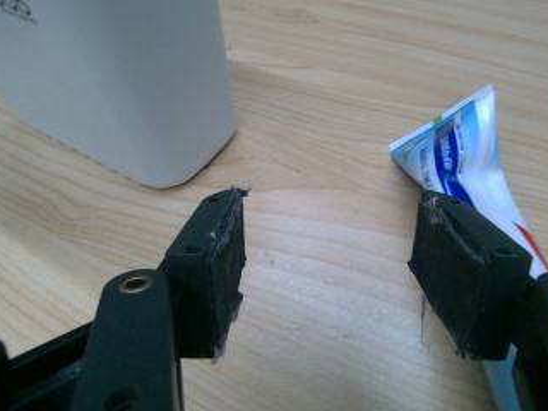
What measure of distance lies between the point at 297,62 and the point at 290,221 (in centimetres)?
13.8

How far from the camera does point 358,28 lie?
29.1 centimetres

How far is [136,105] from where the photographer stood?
0.158m

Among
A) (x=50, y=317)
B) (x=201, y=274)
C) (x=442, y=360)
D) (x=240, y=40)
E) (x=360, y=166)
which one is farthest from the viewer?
(x=240, y=40)

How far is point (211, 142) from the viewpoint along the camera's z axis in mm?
205

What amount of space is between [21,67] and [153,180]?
7.4 cm

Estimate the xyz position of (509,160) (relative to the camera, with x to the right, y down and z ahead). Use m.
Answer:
(0.133, -0.026, 0.200)

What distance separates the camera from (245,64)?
0.885ft

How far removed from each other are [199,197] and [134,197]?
3.5 cm

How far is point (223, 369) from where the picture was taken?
5.80 inches

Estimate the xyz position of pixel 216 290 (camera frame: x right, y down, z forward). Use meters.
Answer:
(-0.011, 0.017, 0.075)

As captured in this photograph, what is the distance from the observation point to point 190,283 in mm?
74

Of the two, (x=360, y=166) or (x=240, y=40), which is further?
(x=240, y=40)

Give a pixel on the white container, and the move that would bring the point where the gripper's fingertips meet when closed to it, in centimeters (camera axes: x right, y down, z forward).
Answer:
[98, 81], offset (-8.4, -5.5, 3.7)

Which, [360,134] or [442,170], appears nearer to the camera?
[442,170]

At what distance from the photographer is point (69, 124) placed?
0.644 feet

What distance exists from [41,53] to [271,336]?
0.145 metres

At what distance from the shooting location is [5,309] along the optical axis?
0.171 meters
